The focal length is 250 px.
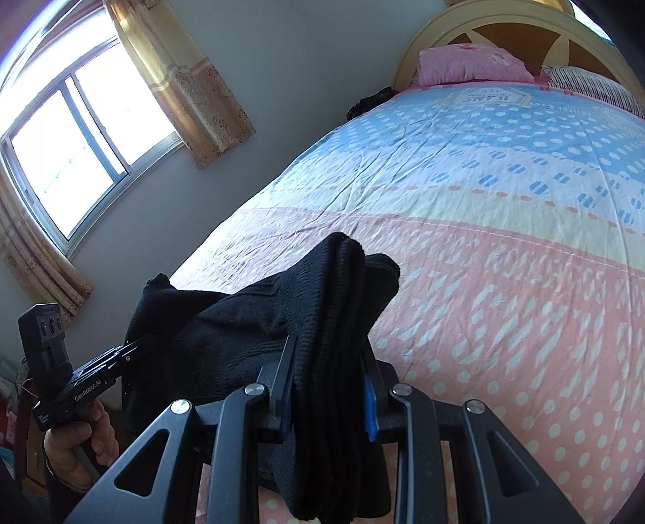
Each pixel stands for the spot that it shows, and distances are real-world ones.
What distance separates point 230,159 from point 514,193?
4.618 feet

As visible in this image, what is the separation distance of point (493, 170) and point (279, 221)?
14.42 inches

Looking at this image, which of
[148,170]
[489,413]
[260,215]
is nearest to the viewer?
[489,413]

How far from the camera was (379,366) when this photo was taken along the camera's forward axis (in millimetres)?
92

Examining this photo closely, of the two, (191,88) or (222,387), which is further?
(191,88)

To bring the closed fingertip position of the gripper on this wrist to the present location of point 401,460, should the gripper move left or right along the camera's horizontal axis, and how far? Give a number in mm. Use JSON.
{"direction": "right", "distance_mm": 19}

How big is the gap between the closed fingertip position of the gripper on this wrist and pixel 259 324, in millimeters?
52

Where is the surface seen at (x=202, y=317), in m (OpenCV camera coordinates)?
(-0.108, 0.036, 0.197)

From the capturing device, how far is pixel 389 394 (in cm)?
7.4

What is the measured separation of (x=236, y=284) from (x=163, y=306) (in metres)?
0.154

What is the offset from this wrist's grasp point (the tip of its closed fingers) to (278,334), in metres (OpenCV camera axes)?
(-0.029, -0.002, 0.015)

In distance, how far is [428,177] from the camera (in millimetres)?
330

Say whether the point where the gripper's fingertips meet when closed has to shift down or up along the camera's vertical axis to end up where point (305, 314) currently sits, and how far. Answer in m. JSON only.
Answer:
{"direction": "up", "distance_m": 0.021}

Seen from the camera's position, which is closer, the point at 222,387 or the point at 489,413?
the point at 489,413

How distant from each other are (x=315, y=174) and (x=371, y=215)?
0.259m

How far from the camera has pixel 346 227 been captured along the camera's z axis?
13.19 inches

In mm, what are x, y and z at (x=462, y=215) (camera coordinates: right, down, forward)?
(160, -71, 250)

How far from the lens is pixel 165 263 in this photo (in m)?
1.163

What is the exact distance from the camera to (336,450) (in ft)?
0.273

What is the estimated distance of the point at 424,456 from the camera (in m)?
0.047

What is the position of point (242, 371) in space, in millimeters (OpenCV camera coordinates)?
(-54, 62, 148)

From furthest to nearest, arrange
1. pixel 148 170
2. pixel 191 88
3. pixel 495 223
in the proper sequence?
pixel 148 170
pixel 191 88
pixel 495 223

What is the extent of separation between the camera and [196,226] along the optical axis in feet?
4.030

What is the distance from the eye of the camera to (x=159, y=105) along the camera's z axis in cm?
83.5

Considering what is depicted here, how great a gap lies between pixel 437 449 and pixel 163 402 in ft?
0.797

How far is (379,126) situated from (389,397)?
749mm

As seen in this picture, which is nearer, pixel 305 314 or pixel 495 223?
pixel 305 314
